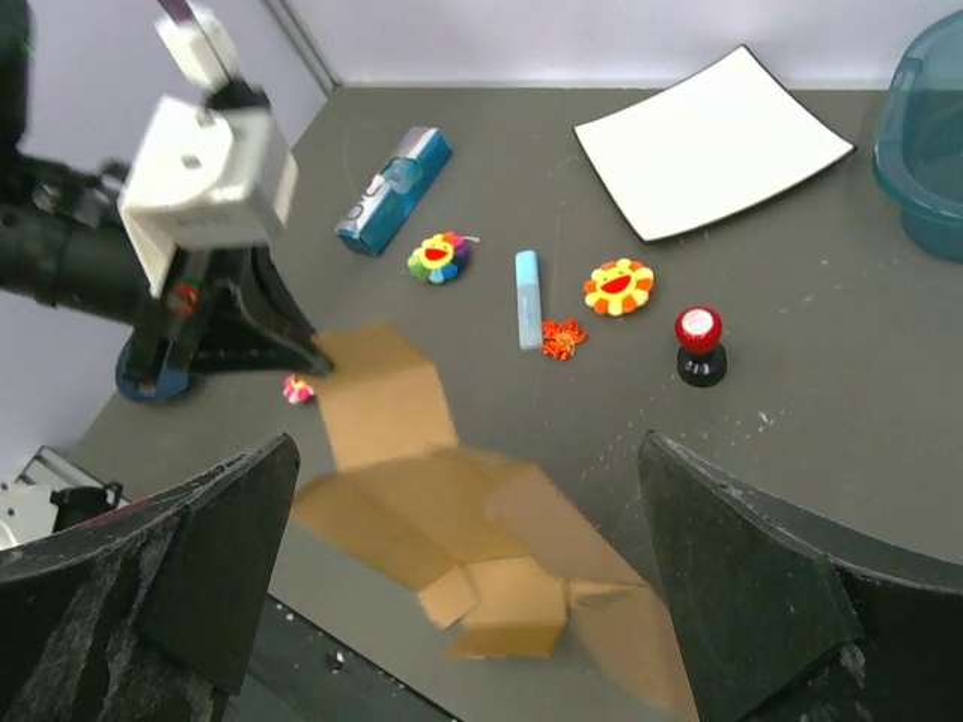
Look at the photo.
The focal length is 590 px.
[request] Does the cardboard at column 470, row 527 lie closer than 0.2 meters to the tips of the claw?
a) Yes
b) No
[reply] b
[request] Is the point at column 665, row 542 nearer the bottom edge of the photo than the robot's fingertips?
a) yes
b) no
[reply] a
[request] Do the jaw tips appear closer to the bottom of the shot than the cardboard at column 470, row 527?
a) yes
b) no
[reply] b
